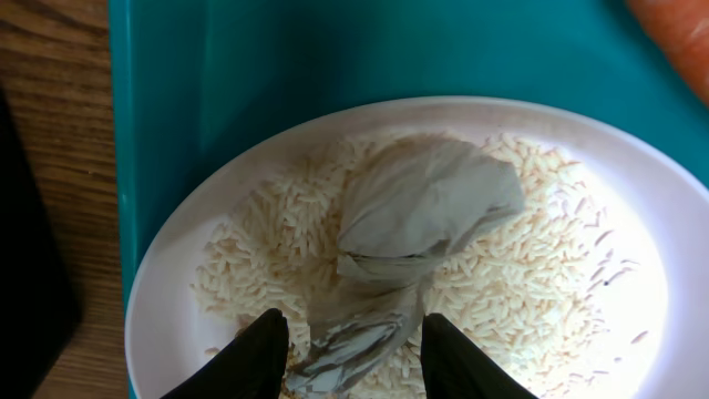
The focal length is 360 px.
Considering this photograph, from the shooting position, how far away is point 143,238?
0.337 feet

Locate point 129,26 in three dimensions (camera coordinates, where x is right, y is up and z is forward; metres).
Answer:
(-0.051, 0.039, 0.080)

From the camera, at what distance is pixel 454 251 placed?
93mm

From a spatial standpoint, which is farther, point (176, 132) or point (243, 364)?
point (176, 132)

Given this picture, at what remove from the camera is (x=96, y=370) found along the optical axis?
0.485ft

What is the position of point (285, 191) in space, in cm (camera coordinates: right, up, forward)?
(-2.0, 0.3, 10.2)

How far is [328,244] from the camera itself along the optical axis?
0.103m

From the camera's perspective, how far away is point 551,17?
8.7 cm

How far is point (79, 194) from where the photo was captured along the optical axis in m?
0.115

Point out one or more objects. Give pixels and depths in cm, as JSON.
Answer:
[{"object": "plate", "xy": [620, 234], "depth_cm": 10.5}]

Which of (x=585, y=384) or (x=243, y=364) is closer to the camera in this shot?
(x=243, y=364)

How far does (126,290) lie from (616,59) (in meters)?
0.150

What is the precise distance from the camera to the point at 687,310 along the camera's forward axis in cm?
10.9

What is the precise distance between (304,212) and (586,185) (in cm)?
7.9

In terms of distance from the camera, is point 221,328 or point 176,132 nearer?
point 176,132

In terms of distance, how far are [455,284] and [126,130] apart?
0.320 ft

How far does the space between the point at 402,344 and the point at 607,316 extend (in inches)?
2.82

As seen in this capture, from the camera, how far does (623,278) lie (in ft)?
0.366
